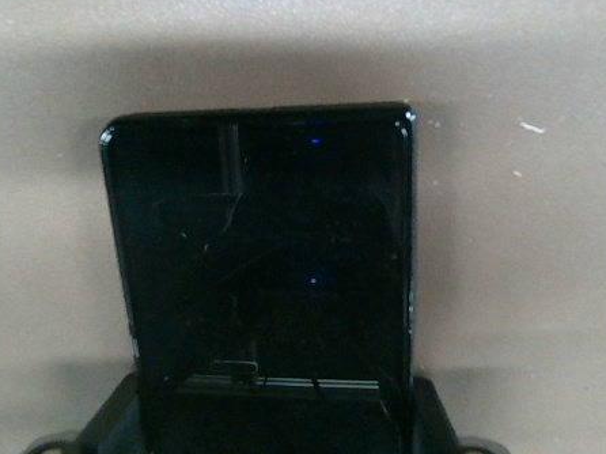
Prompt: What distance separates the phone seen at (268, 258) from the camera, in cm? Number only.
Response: 12.4

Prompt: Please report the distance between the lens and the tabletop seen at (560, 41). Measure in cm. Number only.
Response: 11.7

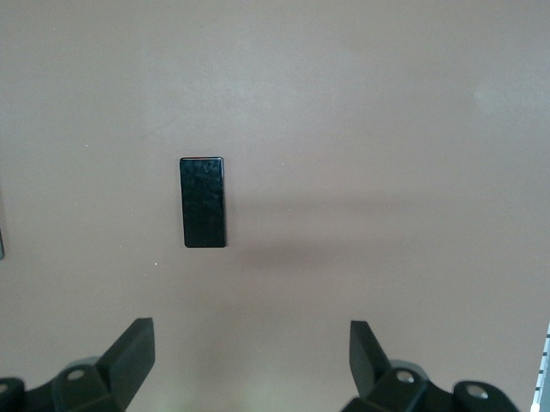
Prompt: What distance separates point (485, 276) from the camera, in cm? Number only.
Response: 61.5

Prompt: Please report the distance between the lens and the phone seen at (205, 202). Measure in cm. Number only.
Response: 57.7

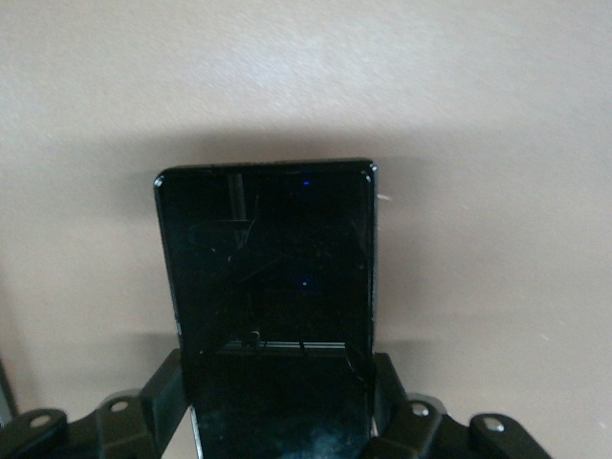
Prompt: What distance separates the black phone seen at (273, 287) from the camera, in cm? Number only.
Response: 12.5

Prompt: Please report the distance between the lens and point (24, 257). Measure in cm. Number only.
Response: 14.8

